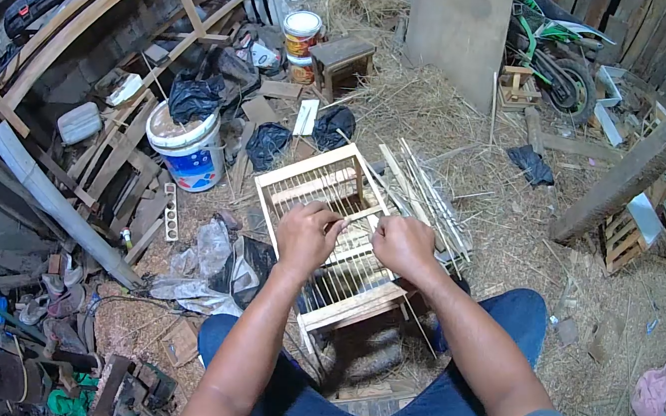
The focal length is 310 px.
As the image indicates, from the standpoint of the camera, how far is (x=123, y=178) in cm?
118.4

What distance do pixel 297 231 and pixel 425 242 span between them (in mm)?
195

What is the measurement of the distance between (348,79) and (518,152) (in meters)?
0.91

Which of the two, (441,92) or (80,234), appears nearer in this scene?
(80,234)

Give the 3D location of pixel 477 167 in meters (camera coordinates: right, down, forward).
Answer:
(0.619, -0.166, 1.207)

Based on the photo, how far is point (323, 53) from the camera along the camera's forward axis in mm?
1292

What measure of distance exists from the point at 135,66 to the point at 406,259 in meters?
1.86

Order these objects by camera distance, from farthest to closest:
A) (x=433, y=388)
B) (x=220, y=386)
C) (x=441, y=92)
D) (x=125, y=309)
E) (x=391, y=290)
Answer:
(x=441, y=92), (x=125, y=309), (x=433, y=388), (x=391, y=290), (x=220, y=386)

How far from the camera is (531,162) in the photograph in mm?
1157

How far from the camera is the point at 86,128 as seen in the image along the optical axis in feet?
2.74

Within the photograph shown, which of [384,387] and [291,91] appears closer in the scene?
[384,387]

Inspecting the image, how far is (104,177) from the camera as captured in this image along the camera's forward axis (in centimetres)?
98.6

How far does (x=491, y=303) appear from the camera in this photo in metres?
0.58

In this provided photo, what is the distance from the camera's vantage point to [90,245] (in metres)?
0.80

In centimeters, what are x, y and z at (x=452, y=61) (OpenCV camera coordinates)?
(58.2, -70.6, 129.5)

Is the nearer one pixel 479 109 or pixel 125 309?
pixel 125 309

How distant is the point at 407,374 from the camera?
0.87 meters

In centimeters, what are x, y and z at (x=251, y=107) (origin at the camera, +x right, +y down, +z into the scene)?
(-41.1, -50.5, 145.9)

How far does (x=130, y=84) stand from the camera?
37.83 inches

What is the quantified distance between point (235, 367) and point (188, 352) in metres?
0.73

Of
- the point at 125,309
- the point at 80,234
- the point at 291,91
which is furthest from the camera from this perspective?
the point at 291,91

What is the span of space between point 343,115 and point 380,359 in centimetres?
101.2

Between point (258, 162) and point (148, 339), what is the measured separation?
34.02 inches
